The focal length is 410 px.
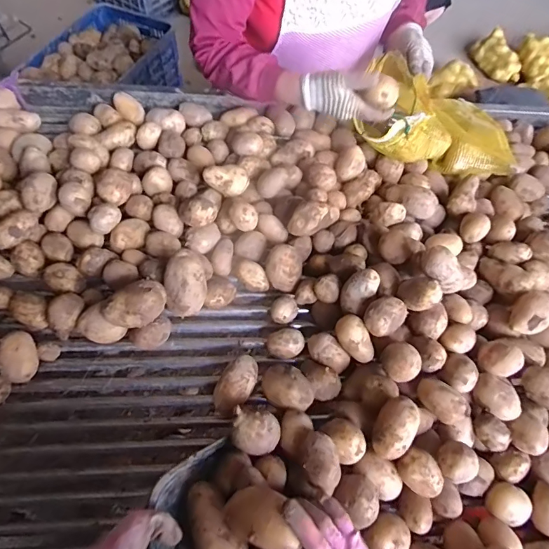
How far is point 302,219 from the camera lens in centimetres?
72.1

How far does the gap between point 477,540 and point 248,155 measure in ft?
2.386

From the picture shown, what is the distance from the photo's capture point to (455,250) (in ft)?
2.431

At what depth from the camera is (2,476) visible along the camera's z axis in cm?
57.3

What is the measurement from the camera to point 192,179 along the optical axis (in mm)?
824

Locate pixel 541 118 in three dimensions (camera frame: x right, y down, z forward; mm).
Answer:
(683, -399, 1041)

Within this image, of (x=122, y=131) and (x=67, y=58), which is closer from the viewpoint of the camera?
(x=122, y=131)

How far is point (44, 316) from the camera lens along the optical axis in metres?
0.648

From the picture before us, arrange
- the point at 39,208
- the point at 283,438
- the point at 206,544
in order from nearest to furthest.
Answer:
the point at 206,544 → the point at 283,438 → the point at 39,208

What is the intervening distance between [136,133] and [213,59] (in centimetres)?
23.0

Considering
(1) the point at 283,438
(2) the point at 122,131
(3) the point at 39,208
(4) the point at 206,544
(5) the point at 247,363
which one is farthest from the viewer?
(2) the point at 122,131

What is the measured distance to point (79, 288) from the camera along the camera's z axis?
68.5 centimetres

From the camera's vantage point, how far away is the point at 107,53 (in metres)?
1.499

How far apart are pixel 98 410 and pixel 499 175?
36.39 inches

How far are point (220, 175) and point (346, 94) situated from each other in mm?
263

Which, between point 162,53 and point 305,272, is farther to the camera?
point 162,53

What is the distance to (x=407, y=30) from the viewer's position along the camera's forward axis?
78.0 centimetres

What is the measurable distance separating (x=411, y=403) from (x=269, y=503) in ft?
0.730

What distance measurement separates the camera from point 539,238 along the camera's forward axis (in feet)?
2.462

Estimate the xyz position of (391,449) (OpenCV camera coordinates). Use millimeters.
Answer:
(155, 233, 540)

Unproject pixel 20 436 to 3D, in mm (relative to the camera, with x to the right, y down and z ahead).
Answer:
(-370, 236, 592)

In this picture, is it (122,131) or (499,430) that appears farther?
(122,131)

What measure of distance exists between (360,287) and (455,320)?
179mm
